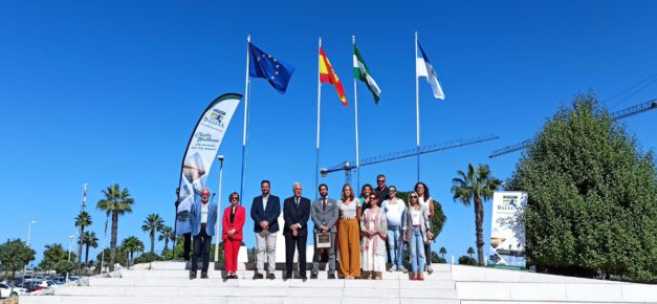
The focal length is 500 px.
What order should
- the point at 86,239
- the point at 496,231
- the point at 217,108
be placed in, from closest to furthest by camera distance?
the point at 217,108 → the point at 496,231 → the point at 86,239

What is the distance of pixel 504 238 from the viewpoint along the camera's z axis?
17.7 metres

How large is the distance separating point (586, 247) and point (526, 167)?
12.6 feet

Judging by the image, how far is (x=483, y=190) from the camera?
143 ft

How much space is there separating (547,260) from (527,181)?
9.95ft

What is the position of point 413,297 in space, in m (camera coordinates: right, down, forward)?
(1.58, 2.70, 9.24)

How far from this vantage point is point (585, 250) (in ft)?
54.7

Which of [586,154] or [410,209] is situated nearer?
[410,209]

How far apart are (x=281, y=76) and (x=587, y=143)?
11362mm

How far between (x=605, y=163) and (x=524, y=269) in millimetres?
4860

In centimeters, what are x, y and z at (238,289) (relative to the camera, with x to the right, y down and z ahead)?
(-178, 272, 979)

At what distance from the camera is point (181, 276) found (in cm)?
1105

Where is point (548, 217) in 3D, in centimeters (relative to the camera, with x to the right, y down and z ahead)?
(767, 229, 1736)

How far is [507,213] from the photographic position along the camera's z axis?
17858 mm

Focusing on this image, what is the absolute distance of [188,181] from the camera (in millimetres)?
13026

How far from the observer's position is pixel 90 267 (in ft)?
258

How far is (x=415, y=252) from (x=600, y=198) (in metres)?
10.1

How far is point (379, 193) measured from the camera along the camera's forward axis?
37.0 ft

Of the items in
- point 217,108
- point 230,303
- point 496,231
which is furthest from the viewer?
point 496,231

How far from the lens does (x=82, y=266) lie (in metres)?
72.3

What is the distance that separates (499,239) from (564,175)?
3.43 metres

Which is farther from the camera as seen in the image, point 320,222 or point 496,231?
point 496,231

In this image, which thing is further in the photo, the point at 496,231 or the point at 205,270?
the point at 496,231
